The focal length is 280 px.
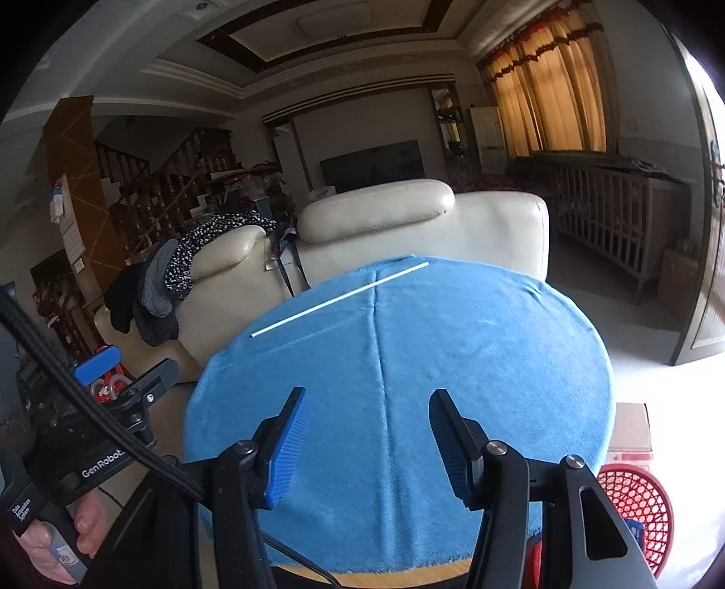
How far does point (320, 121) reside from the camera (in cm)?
382.5

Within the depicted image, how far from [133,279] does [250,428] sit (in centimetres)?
116.1

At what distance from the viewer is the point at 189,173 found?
285.9 centimetres

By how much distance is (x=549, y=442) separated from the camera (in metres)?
0.276

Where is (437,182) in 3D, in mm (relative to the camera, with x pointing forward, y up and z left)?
(826, 456, -233)

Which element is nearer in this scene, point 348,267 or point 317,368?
point 317,368

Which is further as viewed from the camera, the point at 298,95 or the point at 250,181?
the point at 298,95

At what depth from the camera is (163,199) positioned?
2381mm

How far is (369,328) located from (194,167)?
4.036m

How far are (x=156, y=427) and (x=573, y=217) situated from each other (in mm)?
3498

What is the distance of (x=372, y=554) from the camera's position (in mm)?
221

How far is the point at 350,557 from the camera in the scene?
22.0 cm

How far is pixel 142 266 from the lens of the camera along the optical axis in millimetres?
998

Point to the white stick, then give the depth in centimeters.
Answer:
(340, 297), 77.9 centimeters

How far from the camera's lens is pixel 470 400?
14.85 inches

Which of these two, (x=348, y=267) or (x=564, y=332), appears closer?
(x=564, y=332)

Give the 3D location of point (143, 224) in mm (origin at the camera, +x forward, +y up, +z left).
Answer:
(2066, 991, 2320)

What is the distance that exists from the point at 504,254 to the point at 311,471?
85.3 centimetres
